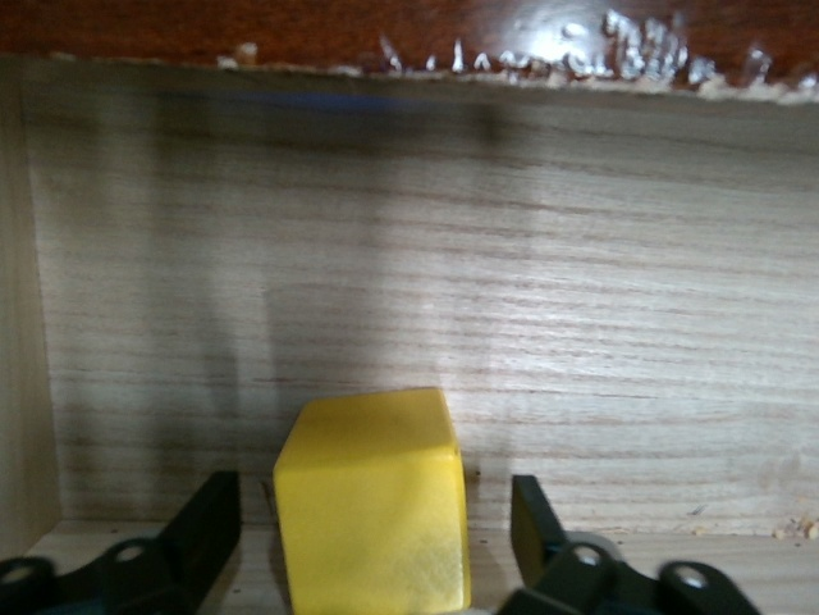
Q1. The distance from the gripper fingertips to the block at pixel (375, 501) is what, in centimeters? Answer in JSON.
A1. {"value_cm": 3.5}

